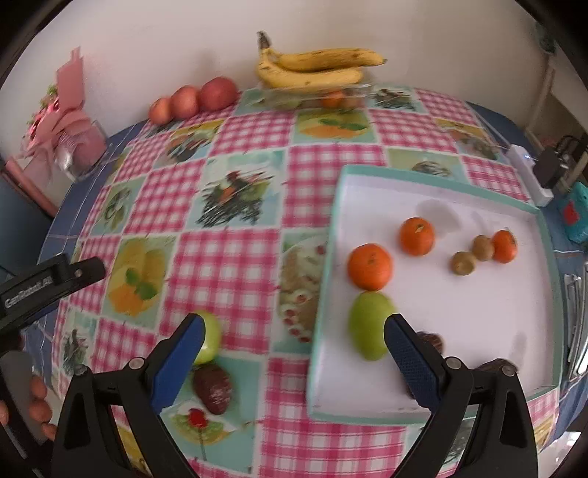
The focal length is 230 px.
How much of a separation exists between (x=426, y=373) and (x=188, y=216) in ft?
0.931

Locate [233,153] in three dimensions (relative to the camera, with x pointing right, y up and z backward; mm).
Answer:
(-85, 142, -294)

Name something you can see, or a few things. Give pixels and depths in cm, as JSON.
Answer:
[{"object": "brown fruit", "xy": [213, 388], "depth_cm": 14.8}, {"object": "green fruit", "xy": [369, 325], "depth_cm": 14.8}]

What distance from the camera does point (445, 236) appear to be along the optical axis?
199mm

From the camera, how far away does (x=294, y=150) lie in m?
0.277

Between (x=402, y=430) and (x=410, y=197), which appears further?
(x=410, y=197)

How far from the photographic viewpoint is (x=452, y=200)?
21.4 cm

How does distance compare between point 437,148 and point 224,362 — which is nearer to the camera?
point 224,362

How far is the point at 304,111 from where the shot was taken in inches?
12.88

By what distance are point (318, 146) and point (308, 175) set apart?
53 millimetres

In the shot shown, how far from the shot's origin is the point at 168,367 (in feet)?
0.224

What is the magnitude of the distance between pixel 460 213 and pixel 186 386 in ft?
1.141

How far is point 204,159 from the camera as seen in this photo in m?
0.302

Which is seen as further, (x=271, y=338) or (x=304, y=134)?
(x=304, y=134)

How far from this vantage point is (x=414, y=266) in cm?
19.2

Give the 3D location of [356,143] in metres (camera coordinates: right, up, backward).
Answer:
(0.084, 0.144, -0.266)

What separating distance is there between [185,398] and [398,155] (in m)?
0.367

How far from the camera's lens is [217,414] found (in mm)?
147
